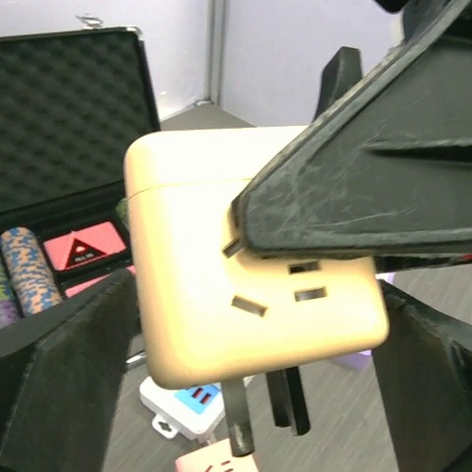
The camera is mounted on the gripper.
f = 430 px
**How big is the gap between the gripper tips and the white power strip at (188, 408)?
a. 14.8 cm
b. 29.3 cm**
b.

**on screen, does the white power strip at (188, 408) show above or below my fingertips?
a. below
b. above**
a.

